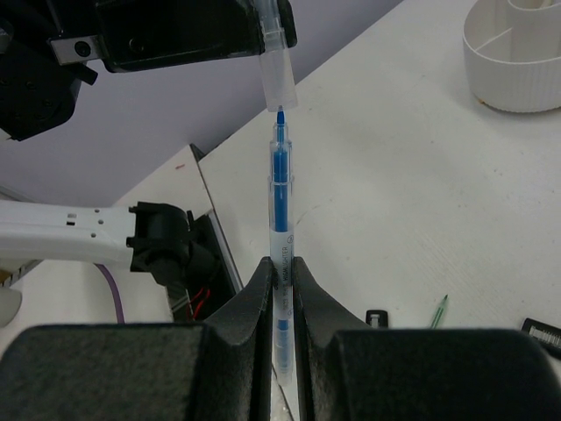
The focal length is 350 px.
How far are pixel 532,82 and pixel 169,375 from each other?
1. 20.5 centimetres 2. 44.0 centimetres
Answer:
2.
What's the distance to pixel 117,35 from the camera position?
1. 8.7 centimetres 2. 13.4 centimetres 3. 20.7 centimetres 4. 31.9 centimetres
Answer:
2.
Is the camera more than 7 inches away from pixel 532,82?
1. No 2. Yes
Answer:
2.
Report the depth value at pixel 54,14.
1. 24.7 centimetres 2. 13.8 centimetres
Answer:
2.
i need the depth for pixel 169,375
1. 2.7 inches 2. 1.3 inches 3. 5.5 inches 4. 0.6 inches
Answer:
2.
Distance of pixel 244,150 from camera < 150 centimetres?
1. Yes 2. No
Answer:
1.
